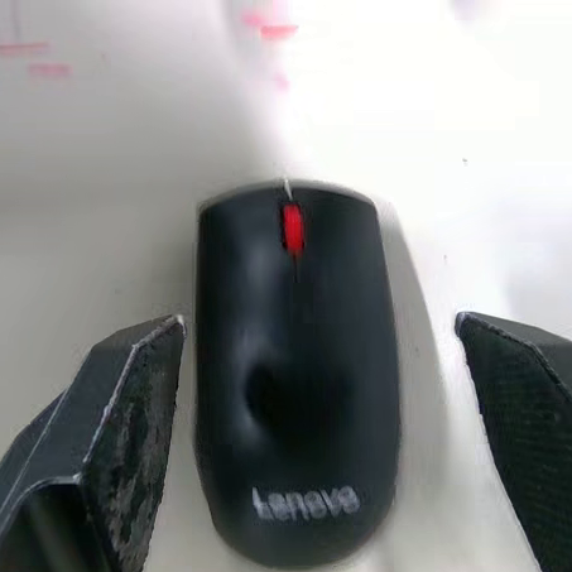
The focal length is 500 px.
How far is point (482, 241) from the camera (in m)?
0.178
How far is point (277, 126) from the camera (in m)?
0.187
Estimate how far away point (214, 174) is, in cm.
18.2
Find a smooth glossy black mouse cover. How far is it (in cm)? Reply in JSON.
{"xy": [293, 380], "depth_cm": 13.2}
